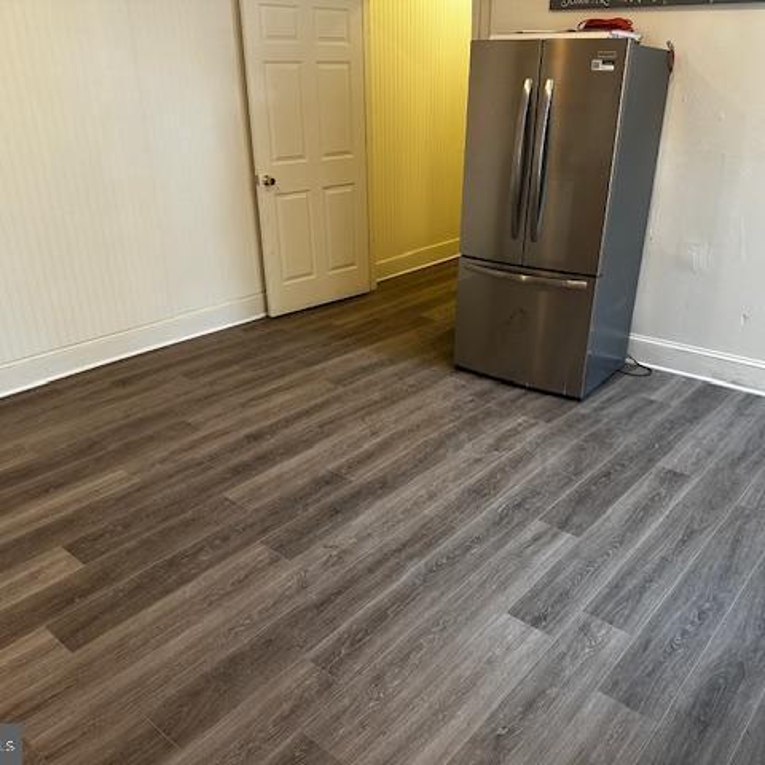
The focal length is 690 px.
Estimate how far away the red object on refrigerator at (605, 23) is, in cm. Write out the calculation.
Opposite edges: (577, 25), (633, 25)
Actual size: about 27.8 cm
Size in the image = 633 - 577 = 56 px
Depth = focal length * actual size / size in the image = 690 * 27.8 / 56 = 342.5 cm
